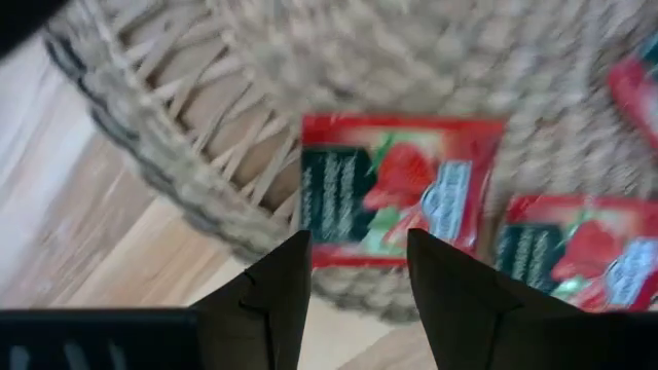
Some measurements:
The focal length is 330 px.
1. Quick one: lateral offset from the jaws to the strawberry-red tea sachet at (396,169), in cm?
1.6 centimetres right
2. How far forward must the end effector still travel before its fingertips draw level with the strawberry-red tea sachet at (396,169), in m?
0.031 metres
